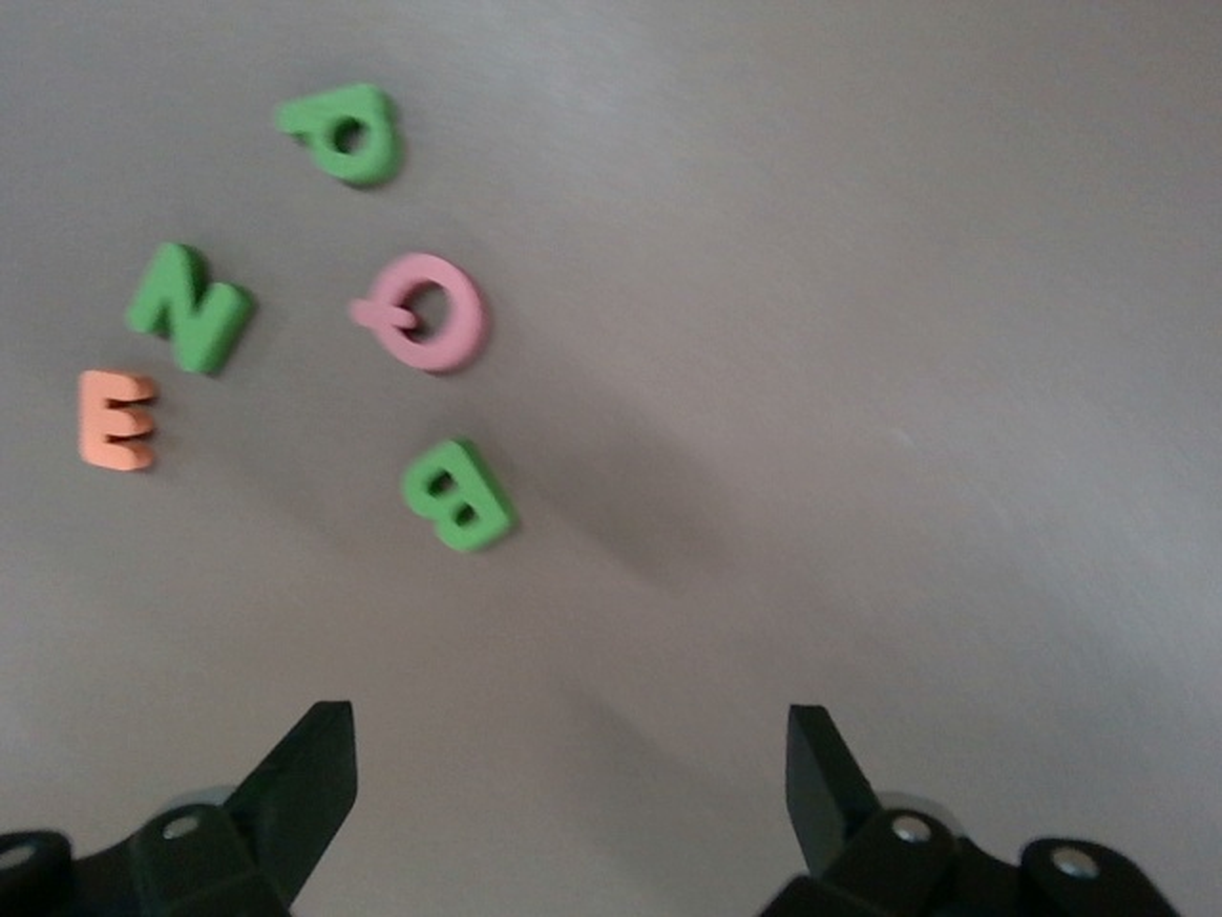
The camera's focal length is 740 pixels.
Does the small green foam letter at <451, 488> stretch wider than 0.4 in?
Yes
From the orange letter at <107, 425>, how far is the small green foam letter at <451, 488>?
~4.6 in
